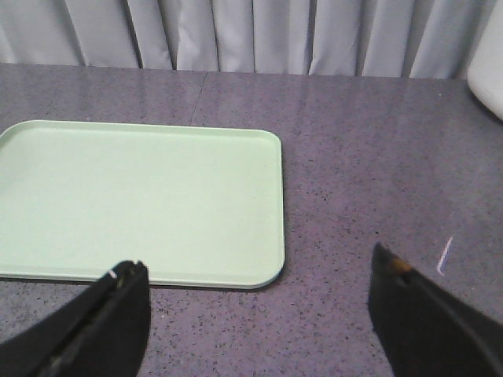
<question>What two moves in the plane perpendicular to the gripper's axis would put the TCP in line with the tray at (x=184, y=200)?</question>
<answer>7.9 cm to the left, then 10.6 cm down</answer>
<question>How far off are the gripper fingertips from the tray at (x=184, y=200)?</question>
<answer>33.3 cm</answer>
